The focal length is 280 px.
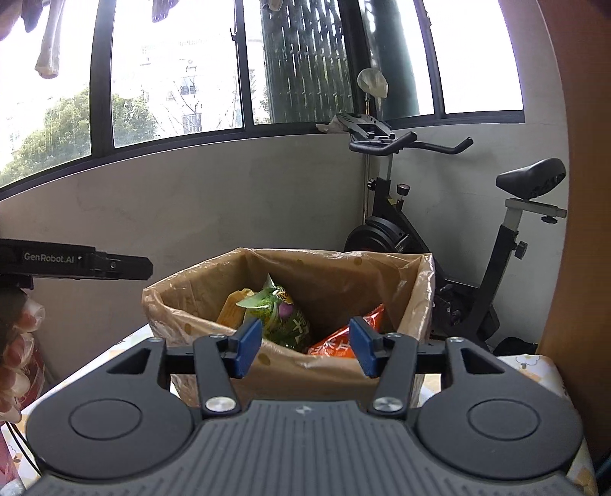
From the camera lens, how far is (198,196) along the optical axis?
117.7 cm

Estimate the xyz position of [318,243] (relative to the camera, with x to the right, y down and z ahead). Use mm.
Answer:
(87, -49, 1528)

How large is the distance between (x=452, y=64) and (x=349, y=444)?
1623 millimetres

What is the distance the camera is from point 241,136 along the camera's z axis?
1338 mm

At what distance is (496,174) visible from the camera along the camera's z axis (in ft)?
3.01

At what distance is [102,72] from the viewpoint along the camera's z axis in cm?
92.5

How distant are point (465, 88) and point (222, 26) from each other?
1.33 meters

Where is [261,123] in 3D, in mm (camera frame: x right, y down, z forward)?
(-226, -704, 1437)

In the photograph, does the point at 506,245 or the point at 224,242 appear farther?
the point at 224,242

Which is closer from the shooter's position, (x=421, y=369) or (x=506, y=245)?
(x=421, y=369)

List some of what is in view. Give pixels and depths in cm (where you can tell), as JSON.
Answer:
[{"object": "green pack", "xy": [282, 320]}, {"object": "orange pack", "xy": [343, 339]}, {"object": "table", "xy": [534, 366], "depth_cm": 35.2}, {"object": "yellow pack", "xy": [230, 311]}]

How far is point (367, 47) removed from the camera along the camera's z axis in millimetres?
1534

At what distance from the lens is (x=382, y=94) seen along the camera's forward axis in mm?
1447

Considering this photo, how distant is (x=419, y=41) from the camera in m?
1.19

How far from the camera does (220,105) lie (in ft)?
4.27

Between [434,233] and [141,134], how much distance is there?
1522 millimetres

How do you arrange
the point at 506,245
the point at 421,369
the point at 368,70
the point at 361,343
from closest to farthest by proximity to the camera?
the point at 421,369
the point at 361,343
the point at 506,245
the point at 368,70

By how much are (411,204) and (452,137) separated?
0.44m
